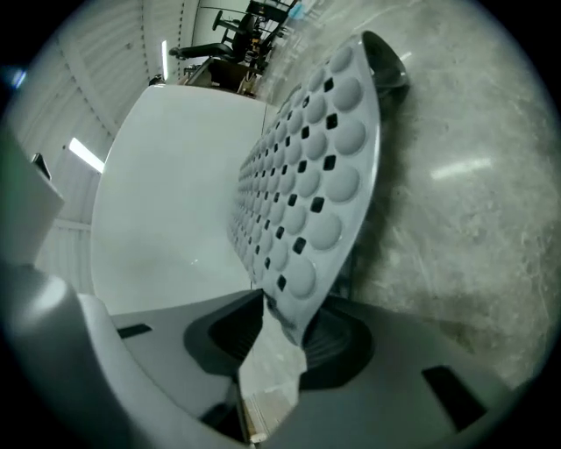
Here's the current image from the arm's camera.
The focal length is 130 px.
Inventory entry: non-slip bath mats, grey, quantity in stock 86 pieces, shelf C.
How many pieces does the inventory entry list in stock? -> 86 pieces
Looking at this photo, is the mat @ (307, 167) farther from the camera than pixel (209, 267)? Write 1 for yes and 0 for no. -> 0
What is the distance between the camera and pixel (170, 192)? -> 0.323 m
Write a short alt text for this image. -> Robot gripper at the edge of a bumpy grey mat
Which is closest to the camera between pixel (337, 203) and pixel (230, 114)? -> pixel (337, 203)
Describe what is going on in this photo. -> A gripper with pale fingers and black ribbed tips is at the edge of a grey, flexible sheet covered in round bumps and dark square holes. The sheet is curled at one end and lies alongside a plain white surface. Around it are a shiny concrete-like floor, pale ribbed walls and bright strip lights.
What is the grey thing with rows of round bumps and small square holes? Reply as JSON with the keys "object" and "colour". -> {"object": "bumpy mat", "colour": "grey"}
